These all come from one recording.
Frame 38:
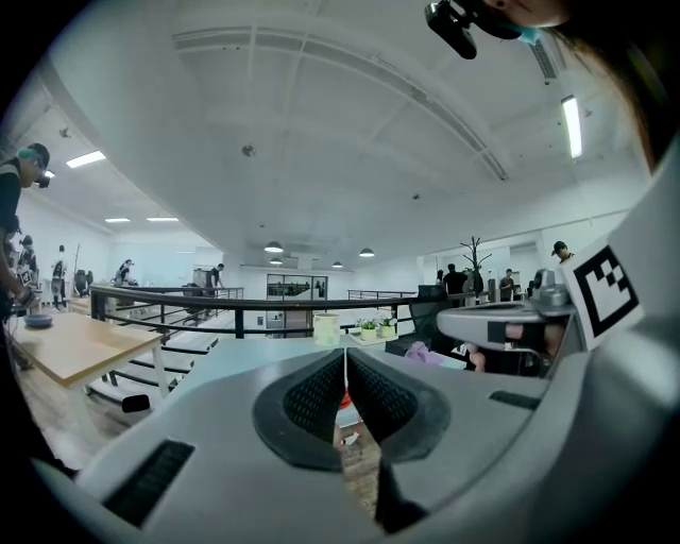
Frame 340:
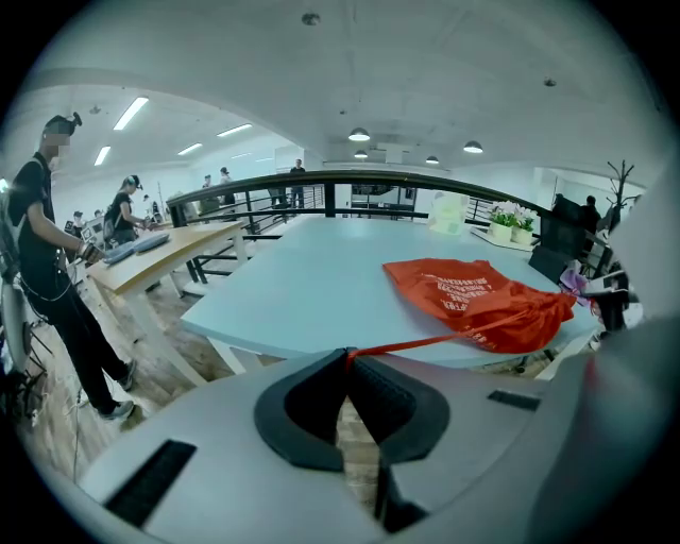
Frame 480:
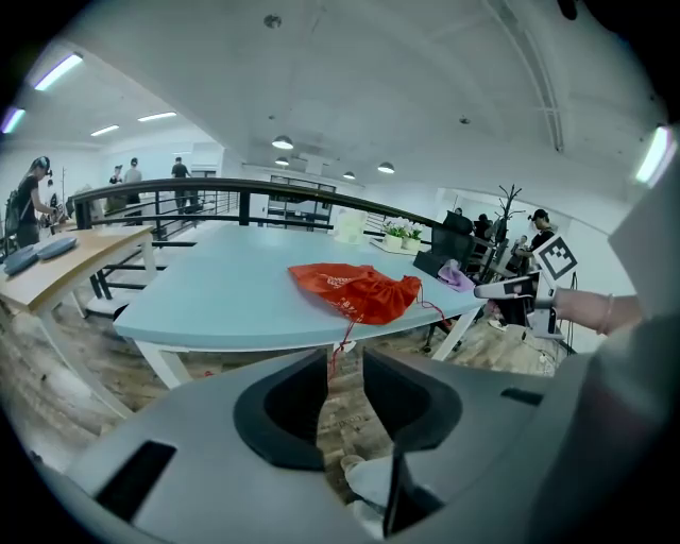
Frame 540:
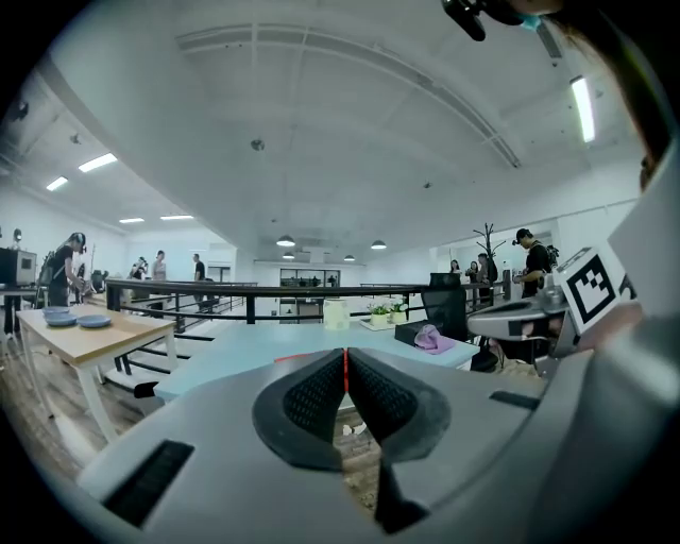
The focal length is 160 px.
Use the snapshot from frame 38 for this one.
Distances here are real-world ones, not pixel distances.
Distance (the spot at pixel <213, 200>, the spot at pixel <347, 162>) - 2.75 m.
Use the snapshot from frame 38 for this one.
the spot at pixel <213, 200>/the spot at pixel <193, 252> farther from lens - The spot at pixel <193, 252>.
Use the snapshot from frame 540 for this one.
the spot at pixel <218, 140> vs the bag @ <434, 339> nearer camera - The bag @ <434, 339>.
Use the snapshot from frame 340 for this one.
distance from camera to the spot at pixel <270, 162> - 4.15 m.
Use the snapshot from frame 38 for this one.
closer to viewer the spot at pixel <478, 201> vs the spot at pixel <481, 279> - The spot at pixel <481, 279>.
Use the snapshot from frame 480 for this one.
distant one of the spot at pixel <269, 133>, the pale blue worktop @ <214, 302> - The spot at pixel <269, 133>.
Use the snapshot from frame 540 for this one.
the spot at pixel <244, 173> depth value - 2.75 m.
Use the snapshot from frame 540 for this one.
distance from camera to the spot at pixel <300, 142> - 2.35 m.
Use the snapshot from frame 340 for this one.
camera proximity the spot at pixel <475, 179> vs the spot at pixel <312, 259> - The spot at pixel <312, 259>.
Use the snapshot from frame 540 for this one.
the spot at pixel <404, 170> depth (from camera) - 3.01 m.
